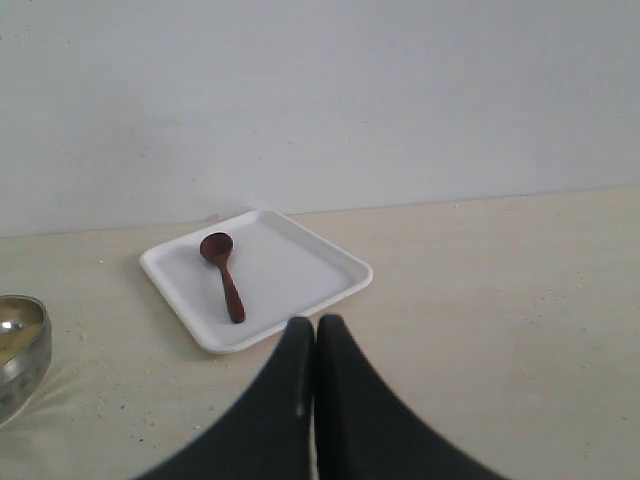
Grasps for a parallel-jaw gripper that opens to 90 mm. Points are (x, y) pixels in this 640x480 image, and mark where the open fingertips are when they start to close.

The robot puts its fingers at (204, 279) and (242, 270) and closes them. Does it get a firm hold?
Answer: Yes

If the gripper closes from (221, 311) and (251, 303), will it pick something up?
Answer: No

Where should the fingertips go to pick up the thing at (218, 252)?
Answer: [[211, 279], [238, 273]]

